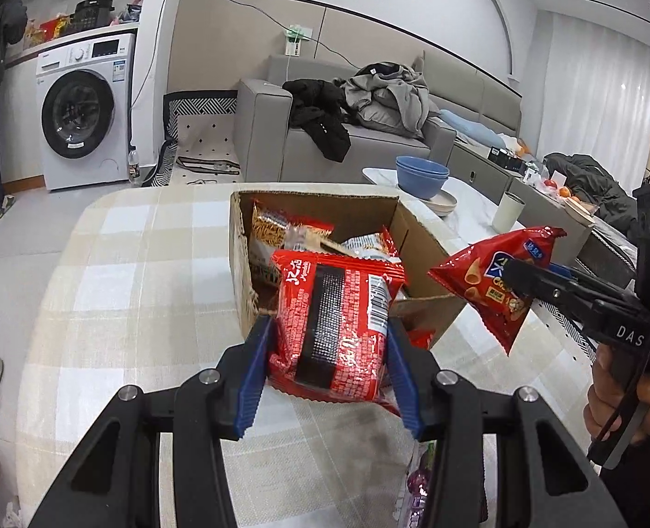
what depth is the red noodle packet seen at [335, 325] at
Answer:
Approximately 11.4 centimetres.
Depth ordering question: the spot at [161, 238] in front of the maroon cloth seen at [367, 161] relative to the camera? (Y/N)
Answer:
No maroon cloth in view.
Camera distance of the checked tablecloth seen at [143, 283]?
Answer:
Approximately 42.0 centimetres.
